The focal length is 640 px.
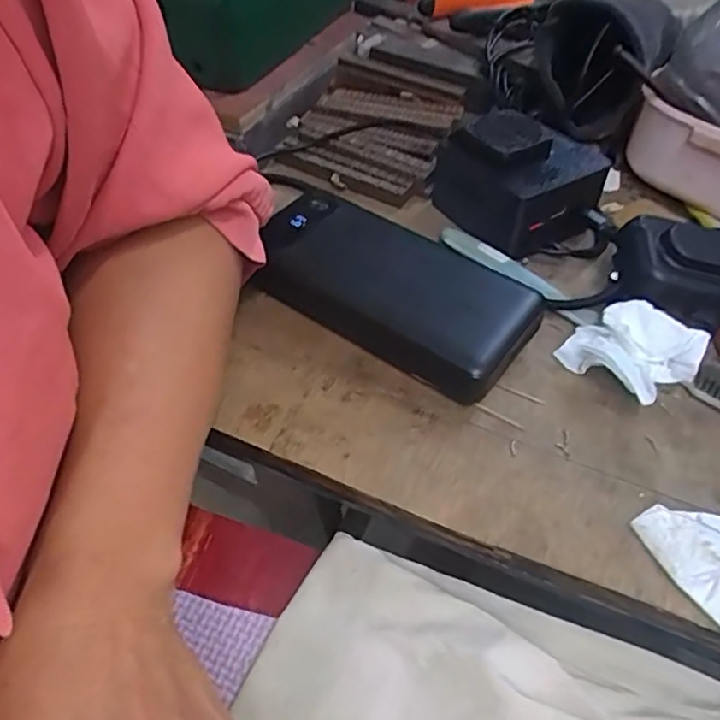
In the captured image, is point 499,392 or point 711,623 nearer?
point 711,623

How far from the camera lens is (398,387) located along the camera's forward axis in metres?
0.317

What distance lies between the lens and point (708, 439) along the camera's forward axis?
0.996 feet

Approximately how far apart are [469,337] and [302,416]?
0.286 feet

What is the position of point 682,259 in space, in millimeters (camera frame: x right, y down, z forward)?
(163, -51, 323)

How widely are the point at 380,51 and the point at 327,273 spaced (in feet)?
0.842

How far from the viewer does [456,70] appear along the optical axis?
499mm

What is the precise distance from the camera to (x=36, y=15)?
0.180 metres

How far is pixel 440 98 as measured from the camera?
48.2 cm

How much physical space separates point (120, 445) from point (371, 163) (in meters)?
0.267

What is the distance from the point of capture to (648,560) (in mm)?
260

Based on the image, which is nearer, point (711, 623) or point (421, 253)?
point (711, 623)

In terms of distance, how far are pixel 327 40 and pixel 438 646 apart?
1.963 feet

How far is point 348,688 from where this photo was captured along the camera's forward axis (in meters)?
0.248

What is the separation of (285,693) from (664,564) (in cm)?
15.8

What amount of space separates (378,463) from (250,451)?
59 millimetres

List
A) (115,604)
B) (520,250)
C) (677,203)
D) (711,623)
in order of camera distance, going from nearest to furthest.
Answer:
1. (115,604)
2. (711,623)
3. (520,250)
4. (677,203)

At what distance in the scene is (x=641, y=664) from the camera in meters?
0.266

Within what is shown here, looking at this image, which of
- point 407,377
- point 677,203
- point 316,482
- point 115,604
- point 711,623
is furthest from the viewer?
point 677,203

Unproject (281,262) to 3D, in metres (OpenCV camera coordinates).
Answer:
(-0.040, -0.050, 0.331)

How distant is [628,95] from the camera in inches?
16.37

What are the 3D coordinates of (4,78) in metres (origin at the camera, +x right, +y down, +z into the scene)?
(-0.099, -0.078, 0.178)

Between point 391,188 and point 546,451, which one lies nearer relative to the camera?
point 546,451
